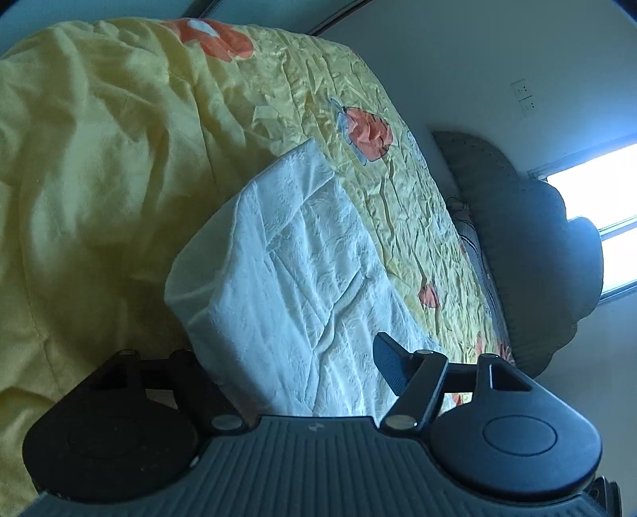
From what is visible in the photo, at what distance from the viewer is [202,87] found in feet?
0.540

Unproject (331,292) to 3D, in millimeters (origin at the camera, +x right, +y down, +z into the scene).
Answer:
(12, 17, 201)

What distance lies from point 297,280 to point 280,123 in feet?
0.459

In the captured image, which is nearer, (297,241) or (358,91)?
(297,241)

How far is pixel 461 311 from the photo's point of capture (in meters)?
0.554

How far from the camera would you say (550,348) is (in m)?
1.617

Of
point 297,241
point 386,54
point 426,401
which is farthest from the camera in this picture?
point 386,54

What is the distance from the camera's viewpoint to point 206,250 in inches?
4.27

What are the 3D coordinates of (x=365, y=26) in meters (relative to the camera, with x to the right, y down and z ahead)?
(0.238, -1.128, 1.032)

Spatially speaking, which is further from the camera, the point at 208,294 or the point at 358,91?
the point at 358,91

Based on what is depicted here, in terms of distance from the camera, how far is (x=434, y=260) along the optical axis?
19.43 inches

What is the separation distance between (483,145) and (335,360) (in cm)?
139.1

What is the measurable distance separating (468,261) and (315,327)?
74.4 centimetres

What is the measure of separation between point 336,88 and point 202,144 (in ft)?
0.885

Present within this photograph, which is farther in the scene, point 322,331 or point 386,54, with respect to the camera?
point 386,54

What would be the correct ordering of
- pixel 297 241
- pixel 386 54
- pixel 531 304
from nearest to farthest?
pixel 297 241 → pixel 386 54 → pixel 531 304

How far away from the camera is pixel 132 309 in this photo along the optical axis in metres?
0.111

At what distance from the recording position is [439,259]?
51.8 centimetres

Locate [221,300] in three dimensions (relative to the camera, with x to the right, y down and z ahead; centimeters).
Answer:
(-3.2, 1.1, 9.8)

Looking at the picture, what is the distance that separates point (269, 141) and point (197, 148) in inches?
2.71

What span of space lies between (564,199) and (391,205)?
1.467 m

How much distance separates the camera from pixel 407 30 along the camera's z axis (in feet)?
3.208

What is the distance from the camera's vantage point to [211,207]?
0.522ft
